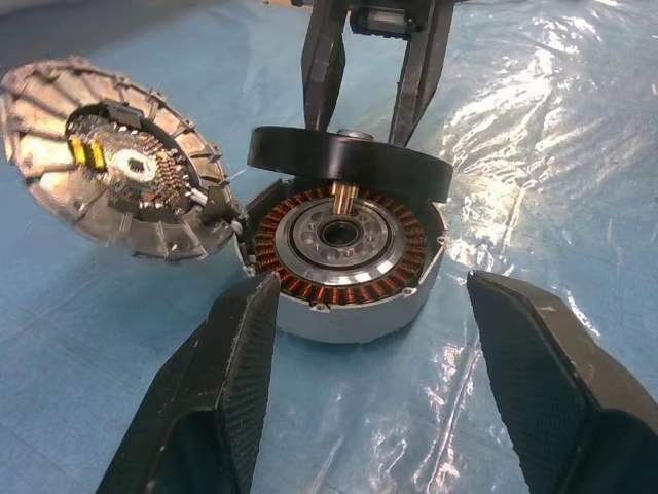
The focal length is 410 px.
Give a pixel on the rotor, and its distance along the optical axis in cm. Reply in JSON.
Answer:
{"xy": [350, 163], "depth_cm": 14.1}

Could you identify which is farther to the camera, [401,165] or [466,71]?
[466,71]

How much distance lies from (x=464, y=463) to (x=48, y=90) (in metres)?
0.194

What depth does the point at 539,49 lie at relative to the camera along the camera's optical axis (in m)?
0.401

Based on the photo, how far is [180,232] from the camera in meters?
0.153

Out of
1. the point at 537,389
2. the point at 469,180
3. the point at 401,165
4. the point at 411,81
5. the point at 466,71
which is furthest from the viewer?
the point at 466,71

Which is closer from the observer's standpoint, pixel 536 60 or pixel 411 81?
pixel 411 81

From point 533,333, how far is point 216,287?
0.509 feet

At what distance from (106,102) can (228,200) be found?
6.1 cm

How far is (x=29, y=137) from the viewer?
0.127m

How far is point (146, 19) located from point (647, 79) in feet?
1.824

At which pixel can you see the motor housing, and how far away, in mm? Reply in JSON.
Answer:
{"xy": [338, 256], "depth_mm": 172}

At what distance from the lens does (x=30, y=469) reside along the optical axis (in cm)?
14.1

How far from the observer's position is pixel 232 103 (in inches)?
13.16

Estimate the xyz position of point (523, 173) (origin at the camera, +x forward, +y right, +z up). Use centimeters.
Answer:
(25.6, 12.4, 5.2)

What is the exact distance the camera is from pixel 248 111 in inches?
12.74

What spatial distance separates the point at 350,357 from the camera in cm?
16.9

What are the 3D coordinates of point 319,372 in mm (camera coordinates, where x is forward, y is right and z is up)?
(164, -4, -48)

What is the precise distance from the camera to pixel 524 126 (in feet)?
0.969
